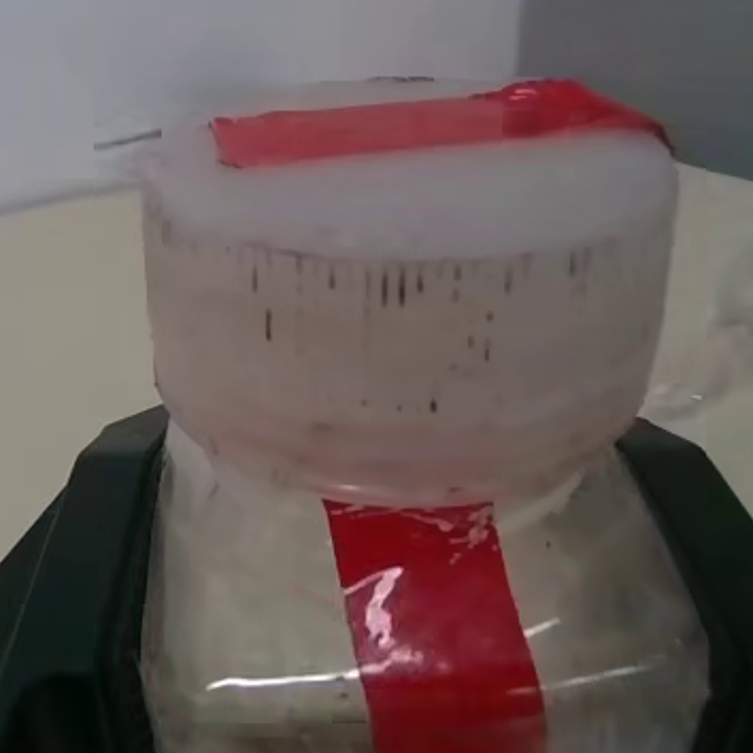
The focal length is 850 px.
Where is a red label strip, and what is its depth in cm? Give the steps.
Pixel: (441, 647)
Opposite edges: (365, 691), (533, 662)
Size in pixels = sqrt((533 - 365)^2 + (691 - 662)^2) = 170 px
Actual size: about 1.2 cm
Distance = focal length * actual size / size in pixels = 850 * 1.2 / 170 = 6.0 cm
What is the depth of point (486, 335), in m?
0.056
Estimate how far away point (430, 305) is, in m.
0.056
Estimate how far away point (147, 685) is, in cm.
6.2
